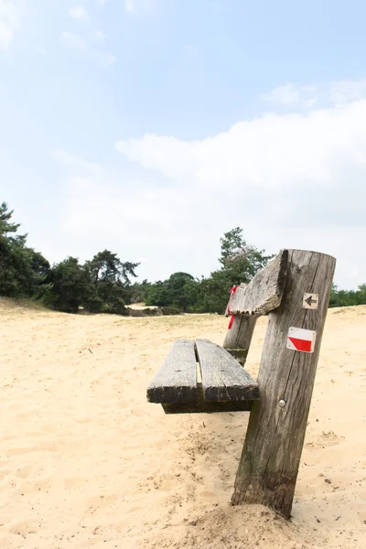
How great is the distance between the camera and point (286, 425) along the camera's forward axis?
176 cm

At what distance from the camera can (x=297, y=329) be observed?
1.79 m

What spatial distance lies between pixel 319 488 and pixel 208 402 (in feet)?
3.44

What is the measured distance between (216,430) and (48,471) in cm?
144

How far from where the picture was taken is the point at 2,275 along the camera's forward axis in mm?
14086

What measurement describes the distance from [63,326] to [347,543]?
8290 millimetres

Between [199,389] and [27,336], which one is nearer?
[199,389]

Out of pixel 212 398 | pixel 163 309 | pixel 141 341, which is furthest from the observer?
pixel 163 309

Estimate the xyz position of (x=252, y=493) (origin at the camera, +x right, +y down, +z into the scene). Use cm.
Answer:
(34, 105, 179)

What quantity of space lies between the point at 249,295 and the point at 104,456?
164 centimetres

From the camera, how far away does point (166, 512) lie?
202 cm

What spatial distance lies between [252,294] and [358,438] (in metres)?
1.46

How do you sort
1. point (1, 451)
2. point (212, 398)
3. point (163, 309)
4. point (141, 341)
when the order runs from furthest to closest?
point (163, 309) > point (141, 341) > point (1, 451) > point (212, 398)

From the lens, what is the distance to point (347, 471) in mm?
2359

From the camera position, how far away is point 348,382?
12.8 ft

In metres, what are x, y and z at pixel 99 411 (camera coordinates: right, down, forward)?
(-0.83, 1.36, 3.71)

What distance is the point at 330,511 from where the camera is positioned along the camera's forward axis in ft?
6.33

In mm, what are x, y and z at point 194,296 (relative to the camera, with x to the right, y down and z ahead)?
(593, 1162, 19312)

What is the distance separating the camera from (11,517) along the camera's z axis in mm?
2025

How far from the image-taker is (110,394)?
4211 millimetres

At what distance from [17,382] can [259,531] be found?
3.72 m

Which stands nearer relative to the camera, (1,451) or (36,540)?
(36,540)

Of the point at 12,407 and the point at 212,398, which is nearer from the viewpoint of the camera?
the point at 212,398
